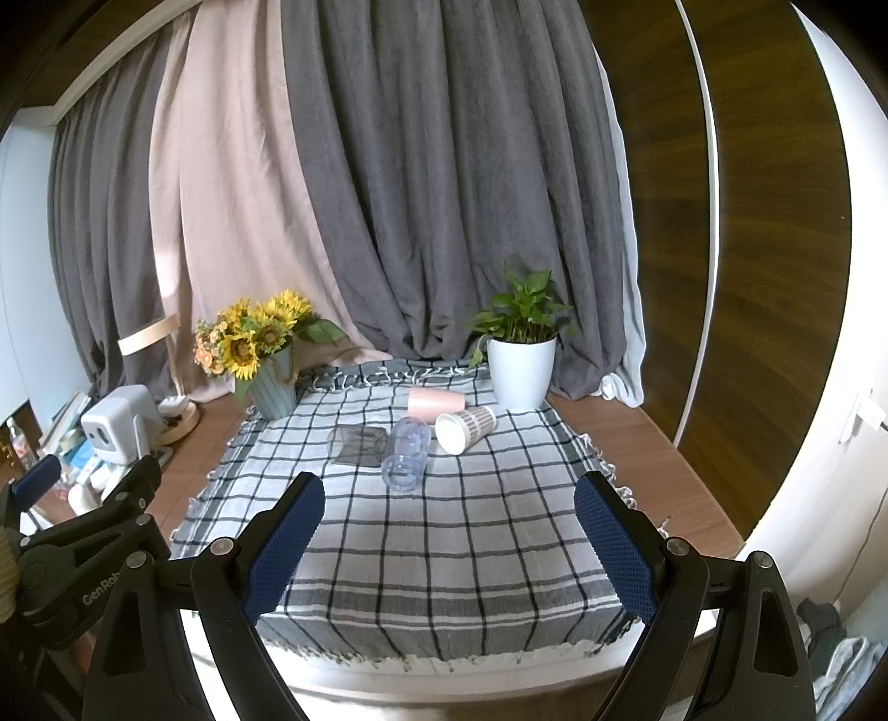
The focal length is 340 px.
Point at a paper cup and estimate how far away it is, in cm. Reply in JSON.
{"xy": [458, 431], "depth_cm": 56.4}
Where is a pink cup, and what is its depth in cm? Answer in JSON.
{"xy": [427, 404], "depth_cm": 63.8}
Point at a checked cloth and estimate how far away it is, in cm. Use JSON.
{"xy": [482, 562], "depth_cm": 38.3}
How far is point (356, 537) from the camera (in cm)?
42.6
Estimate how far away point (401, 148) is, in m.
0.613
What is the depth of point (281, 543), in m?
0.078
